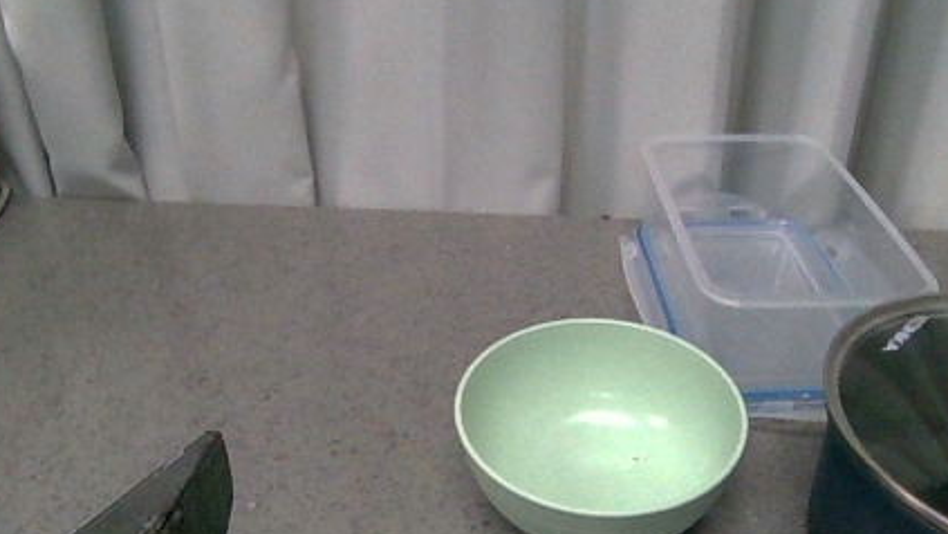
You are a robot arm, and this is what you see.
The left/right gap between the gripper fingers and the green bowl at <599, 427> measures 1.6 inches to the right.
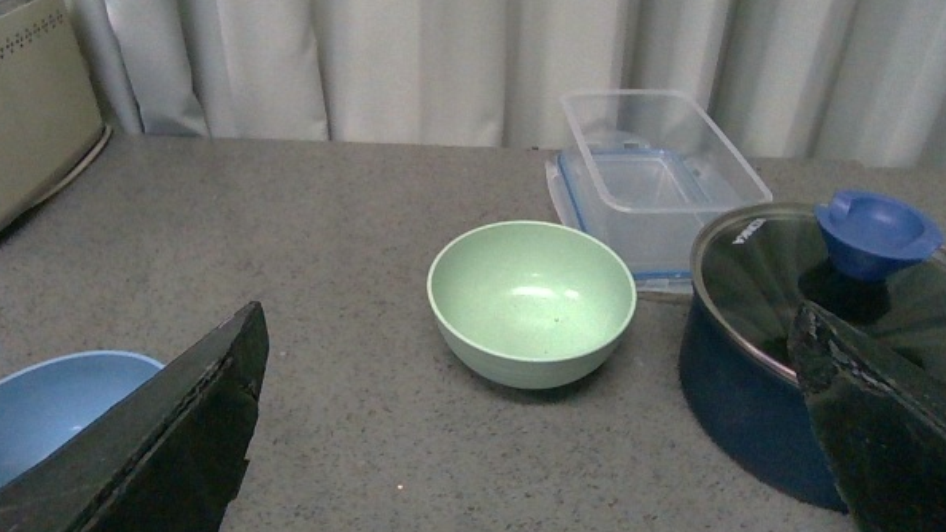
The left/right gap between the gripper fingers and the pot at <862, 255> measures 7.6 inches to the right.
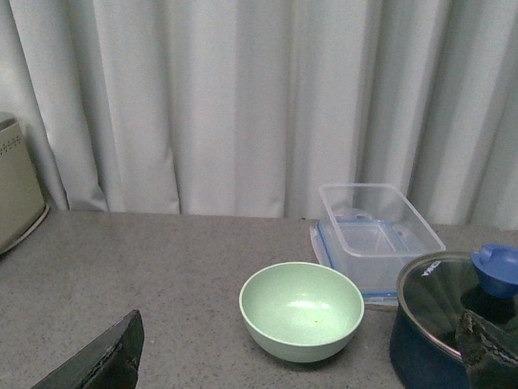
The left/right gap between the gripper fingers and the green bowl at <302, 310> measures 1.7 inches to the right.
